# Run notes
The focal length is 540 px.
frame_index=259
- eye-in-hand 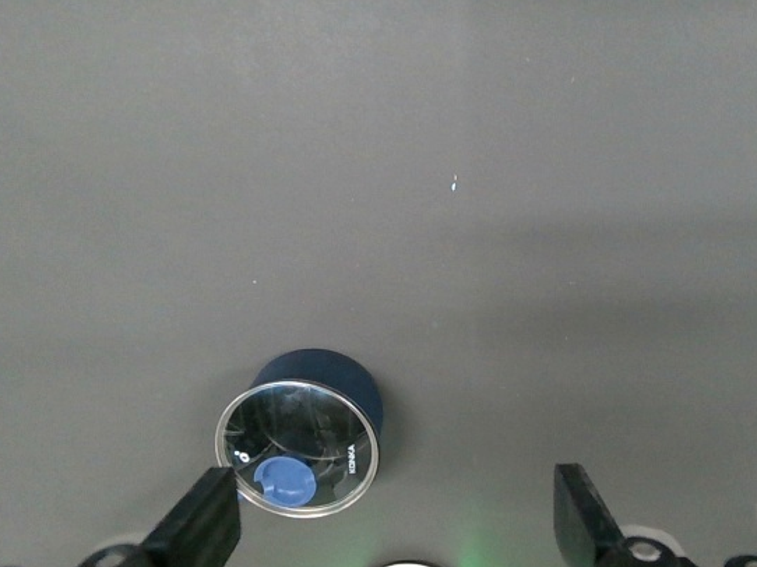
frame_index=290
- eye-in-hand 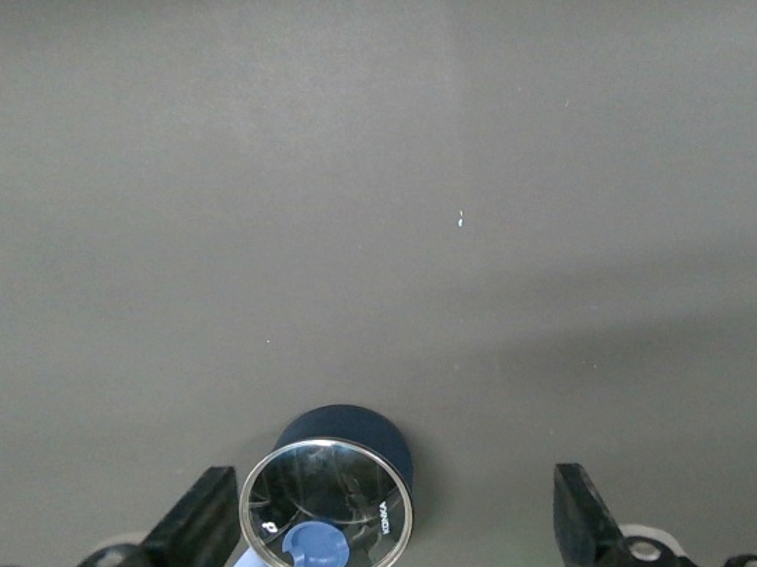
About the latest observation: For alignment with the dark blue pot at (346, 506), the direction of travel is left.
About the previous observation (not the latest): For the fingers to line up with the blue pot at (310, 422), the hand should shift 115 millimetres left.
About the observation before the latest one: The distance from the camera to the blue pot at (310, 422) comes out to 555 millimetres.
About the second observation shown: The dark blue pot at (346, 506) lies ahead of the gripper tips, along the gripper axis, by 350 millimetres.
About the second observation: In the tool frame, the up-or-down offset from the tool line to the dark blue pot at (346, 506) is 176 millimetres down.
